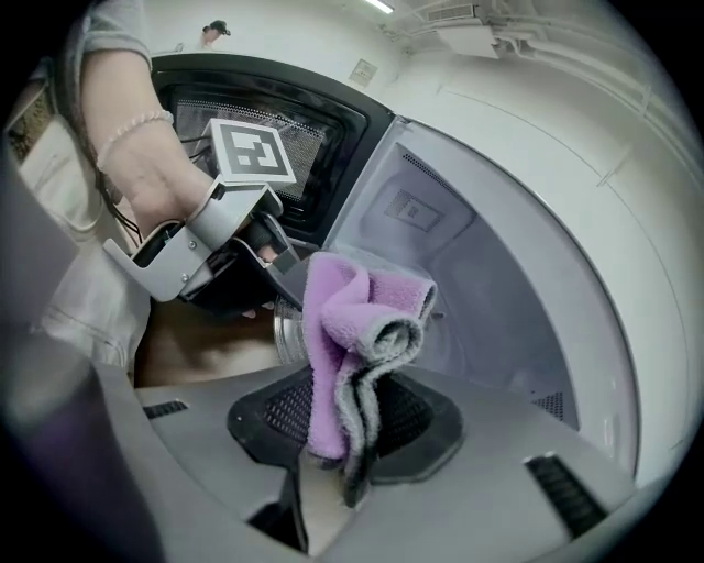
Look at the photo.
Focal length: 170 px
Q: Depth-wise, the point at 296,154 or the point at 312,304: which comes first?
A: the point at 312,304
B: the point at 296,154
A: A: the point at 312,304
Q: what is distance between the point at 312,304 and the point at 327,307
A: 1.3 centimeters
Q: Could you estimate how much farther the point at 270,185 is from the camera than the point at 215,190?
A: 2.1 centimeters
B: 0.8 centimeters
C: 3.2 centimeters
D: 1.3 centimeters
A: C: 3.2 centimeters
Q: How far from the camera would you say the point at 327,307 is?
A: 6.7 centimeters
B: 9.8 centimeters
A: B: 9.8 centimeters
Q: Is the point at 256,231 more remote from the camera than the point at 460,297?
A: No
B: Yes
A: A: No
Q: The point at 215,190 is how far from the point at 270,185?
A: 12.2 centimeters
B: 20.5 centimeters
C: 4.3 centimeters
D: 7.2 centimeters
A: C: 4.3 centimeters
